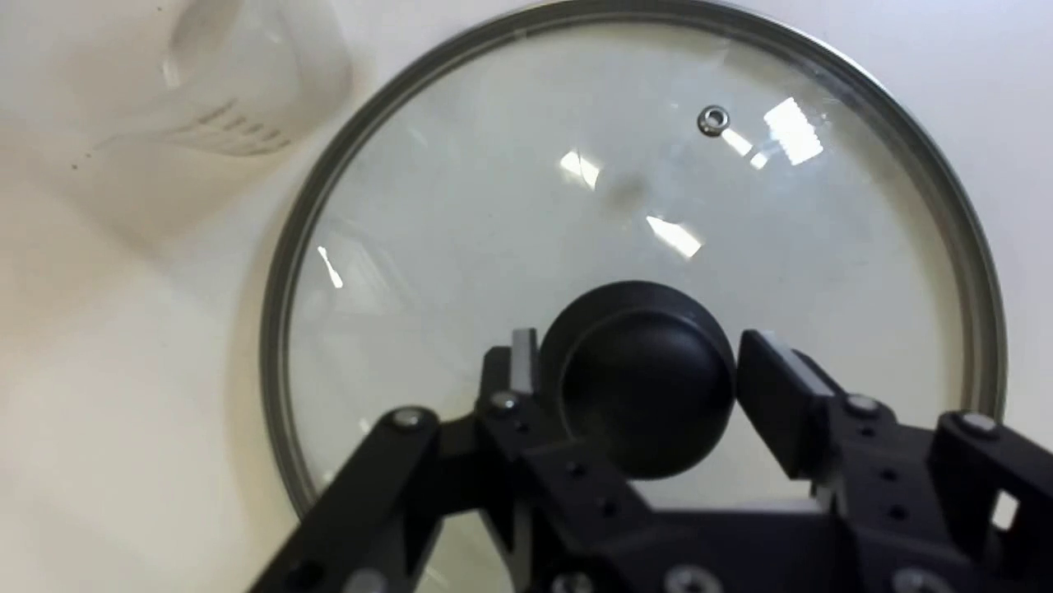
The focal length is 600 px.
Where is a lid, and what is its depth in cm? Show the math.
Pixel: (652, 142)
Endpoints: (269, 279), (958, 184)
Size in the image = sqrt((958 - 269)**2 + (279 - 184)**2) = 696 px
Physical size ~ 23.7 cm
Distance = focal length * physical size / size in the image = 600 * 23.7 / 696 = 20.4 cm
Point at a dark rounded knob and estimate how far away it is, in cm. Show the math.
Pixel: (634, 359)
Endpoints: (557, 316), (723, 430)
Size in the image = sqrt((723 - 557)**2 + (430 - 316)**2) = 201 px
Physical size ~ 5.1 cm
Distance = focal length * physical size / size in the image = 600 * 5.1 / 201 = 15.2 cm
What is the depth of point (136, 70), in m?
0.217
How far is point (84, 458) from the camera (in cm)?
22.7
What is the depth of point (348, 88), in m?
0.213
